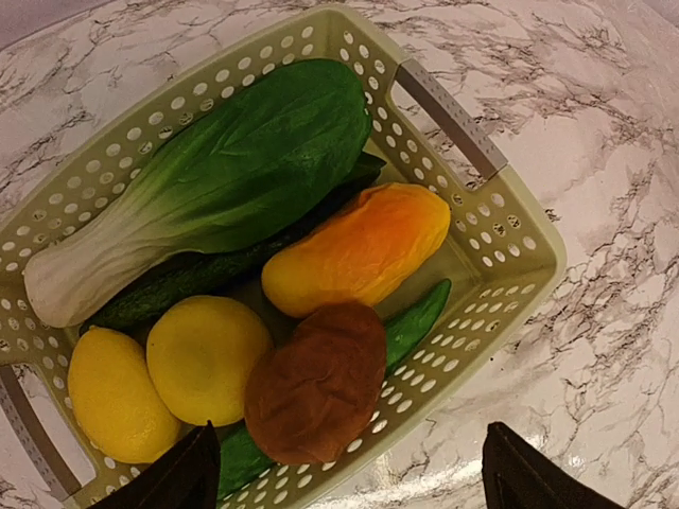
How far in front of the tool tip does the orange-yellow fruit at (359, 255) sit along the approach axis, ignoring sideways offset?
10.5 centimetres.
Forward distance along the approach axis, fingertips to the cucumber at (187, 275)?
11.2 centimetres.
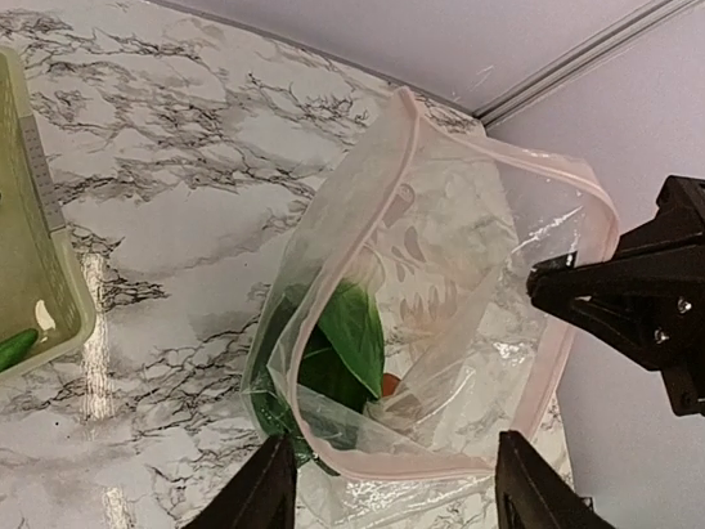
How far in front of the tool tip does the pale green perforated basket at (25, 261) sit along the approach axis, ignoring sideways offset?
13.9 centimetres.
